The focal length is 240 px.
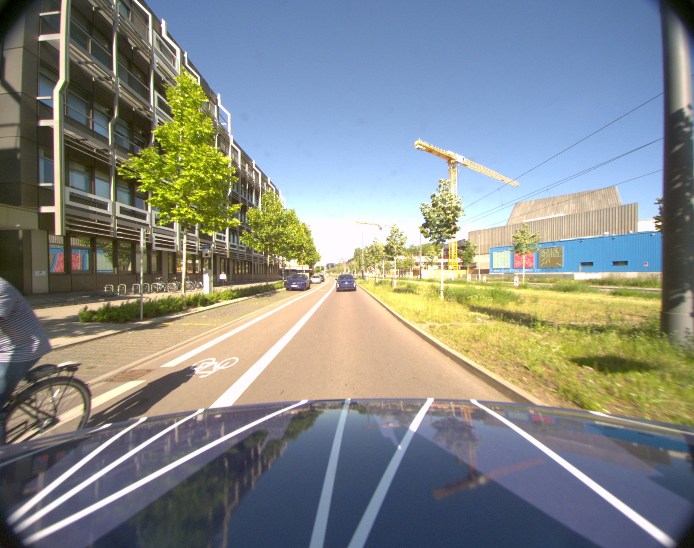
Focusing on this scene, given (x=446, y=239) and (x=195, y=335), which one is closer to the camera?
(x=195, y=335)

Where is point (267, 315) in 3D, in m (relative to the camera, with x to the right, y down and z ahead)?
(-3.41, 1.77, 10.52)

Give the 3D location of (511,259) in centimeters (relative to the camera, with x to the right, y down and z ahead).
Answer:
(4076, -358, 6029)

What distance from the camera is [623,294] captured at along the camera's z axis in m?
12.4

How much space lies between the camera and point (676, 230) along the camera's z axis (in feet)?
12.7

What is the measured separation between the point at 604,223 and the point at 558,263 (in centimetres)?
2207

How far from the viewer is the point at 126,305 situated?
8739 mm

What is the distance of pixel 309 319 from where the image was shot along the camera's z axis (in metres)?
9.16

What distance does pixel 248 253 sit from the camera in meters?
39.6

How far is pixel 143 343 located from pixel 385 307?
338 inches

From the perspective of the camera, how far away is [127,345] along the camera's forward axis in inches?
236

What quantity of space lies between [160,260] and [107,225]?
505 centimetres

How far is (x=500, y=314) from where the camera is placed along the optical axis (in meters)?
8.67

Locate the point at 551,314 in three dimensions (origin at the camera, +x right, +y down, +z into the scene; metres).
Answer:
(7.14, 1.41, 8.48)

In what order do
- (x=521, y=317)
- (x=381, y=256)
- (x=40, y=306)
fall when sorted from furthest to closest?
(x=381, y=256) > (x=40, y=306) > (x=521, y=317)

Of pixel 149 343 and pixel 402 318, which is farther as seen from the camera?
pixel 402 318

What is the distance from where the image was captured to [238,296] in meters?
15.1

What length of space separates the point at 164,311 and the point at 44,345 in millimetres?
3504

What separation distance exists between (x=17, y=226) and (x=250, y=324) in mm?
8447

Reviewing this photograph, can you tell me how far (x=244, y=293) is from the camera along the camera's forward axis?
641 inches

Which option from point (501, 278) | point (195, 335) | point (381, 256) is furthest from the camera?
point (501, 278)

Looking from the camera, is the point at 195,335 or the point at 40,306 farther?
the point at 40,306

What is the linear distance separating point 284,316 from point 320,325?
2.58 metres
